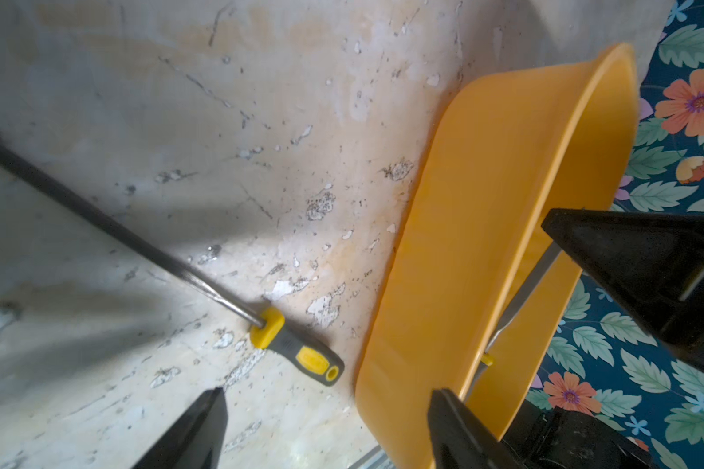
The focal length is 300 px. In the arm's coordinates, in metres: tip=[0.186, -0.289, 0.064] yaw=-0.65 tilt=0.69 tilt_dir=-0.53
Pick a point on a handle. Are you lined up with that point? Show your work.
Handle: at (303, 349)
Where the gripper would land, going straight down: (269, 333)
Offset right in the image ≈ 0.014 m
Offset up in the image ≈ -0.016 m
Image right, in the arm's axes = (cos(yaw), sin(yaw)) = (cos(-0.65), sin(-0.65)) = (0.796, -0.605)
Image up, in the arm's axes = (-sin(yaw), cos(yaw)) = (0.605, 0.796)
Move = offset right · image right + offset up · image up = 0.014 · (0.796, -0.605) + (-0.016) · (0.605, 0.796) = (0.001, -0.021) m
New position = tip + move = (0.186, -0.289) + (0.001, -0.021) = (0.187, -0.310) m
Length of the move = √(0.001² + (-0.021)²) = 0.021 m
Lined up (within 0.02 m)? 0.021 ≥ 0.02, so no
